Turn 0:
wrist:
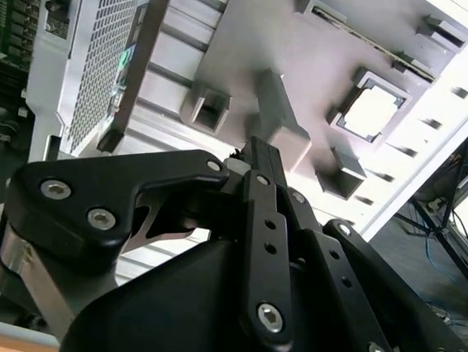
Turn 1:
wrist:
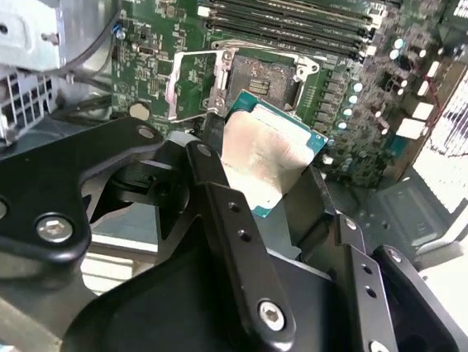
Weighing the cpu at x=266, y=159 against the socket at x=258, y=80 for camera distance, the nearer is the cpu.
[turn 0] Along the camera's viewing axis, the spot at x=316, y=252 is 92 millimeters out.
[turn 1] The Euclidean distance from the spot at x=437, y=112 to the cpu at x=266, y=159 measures 230 millimeters.
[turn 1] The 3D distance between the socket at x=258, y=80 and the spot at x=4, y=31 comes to 203 millimeters.
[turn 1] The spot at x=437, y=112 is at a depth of 295 millimeters.
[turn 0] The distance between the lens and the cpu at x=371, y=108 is 329 millimeters.
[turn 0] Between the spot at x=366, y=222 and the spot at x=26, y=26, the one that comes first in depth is the spot at x=26, y=26.
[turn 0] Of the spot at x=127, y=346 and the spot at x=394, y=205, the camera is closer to the spot at x=127, y=346.
